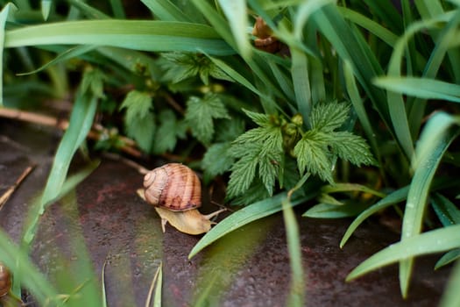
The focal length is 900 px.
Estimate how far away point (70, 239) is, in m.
0.595
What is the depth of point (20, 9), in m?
0.679
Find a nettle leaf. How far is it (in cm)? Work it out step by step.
Pixel: (257, 155)
Endpoints: (240, 195), (271, 117)
Size in pixels = sqrt((271 - 240)**2 + (195 - 117)**2) = 84 px
Real size ~ 5.4 cm
Depth = focal length * real size / size in pixels = 900 * 5.4 / 84 = 57.9 cm
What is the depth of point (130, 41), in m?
0.569
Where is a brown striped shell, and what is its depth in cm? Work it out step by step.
Pixel: (173, 188)
Endpoints: (144, 181), (201, 194)
Size in pixels = sqrt((201 - 144)**2 + (194 - 181)**2) = 58 px
Real size ~ 3.9 cm
Depth = focal length * real size / size in pixels = 900 * 3.9 / 58 = 60.5 cm
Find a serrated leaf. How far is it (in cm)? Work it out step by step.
Pixel: (191, 67)
Endpoints: (162, 63), (232, 80)
Size in pixels = sqrt((232 - 162)**2 + (80 - 63)**2) = 72 px
Real size ~ 4.9 cm
Depth = focal length * real size / size in pixels = 900 * 4.9 / 72 = 61.2 cm
